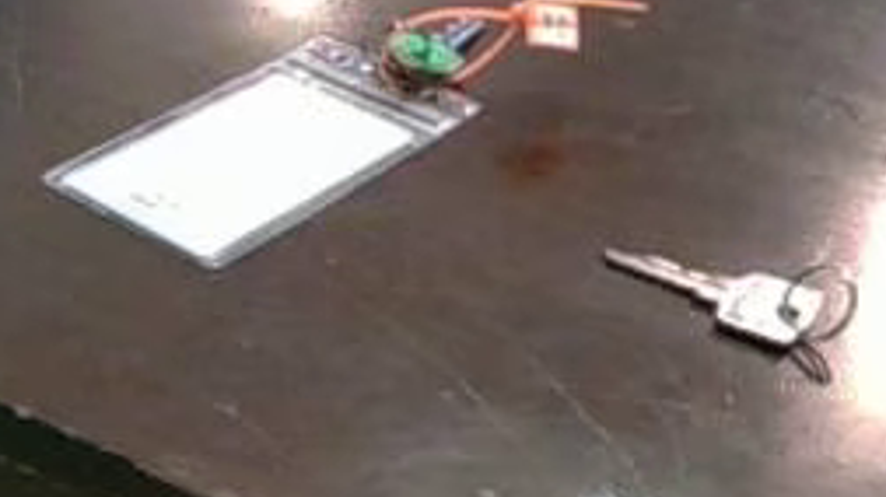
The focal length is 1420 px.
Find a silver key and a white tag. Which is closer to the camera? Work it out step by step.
Silver key: at (765, 309), depth: about 33.3 cm
White tag: at (555, 22), depth: about 40.2 cm
Compare the depths: 33.3 < 40.2
Answer: silver key
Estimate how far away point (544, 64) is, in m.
0.428
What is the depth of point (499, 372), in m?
0.313
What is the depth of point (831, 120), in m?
0.408
